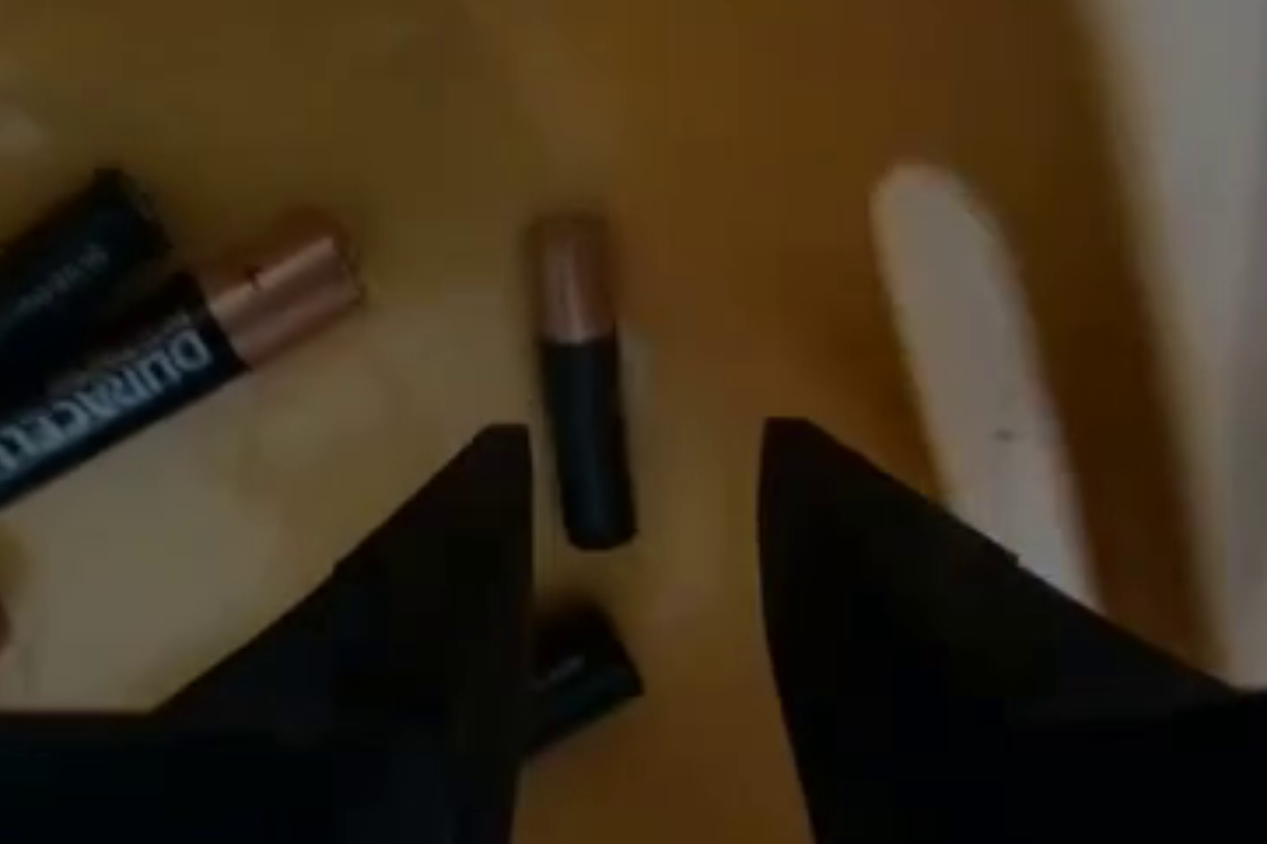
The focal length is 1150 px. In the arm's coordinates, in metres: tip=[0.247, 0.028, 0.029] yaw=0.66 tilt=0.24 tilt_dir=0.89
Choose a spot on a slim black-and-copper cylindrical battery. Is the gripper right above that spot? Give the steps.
Slim black-and-copper cylindrical battery: pixel (582, 379)
Where the gripper would land: (531, 342)
Gap right in the picture ≈ 0.006 m
Gap up in the picture ≈ -0.004 m
Picture right, in the arm's axes = (cos(yaw), sin(yaw)) = (cos(0.66), sin(0.66)) = (0.790, 0.613)
Picture up, in the arm's axes = (-sin(yaw), cos(yaw)) = (-0.613, 0.790)
Move = gap right · picture right + gap up · picture up = 0.006 · (0.790, 0.613) + (-0.004) · (-0.613, 0.790) = (0.007, 0.001) m
New position = tip + move = (0.247, 0.028) + (0.007, 0.001) = (0.254, 0.029) m
Length of the move = √(0.007² + 0.001²) = 0.007 m
Lined up (within 0.02 m)? 0.007 < 0.02, so yes
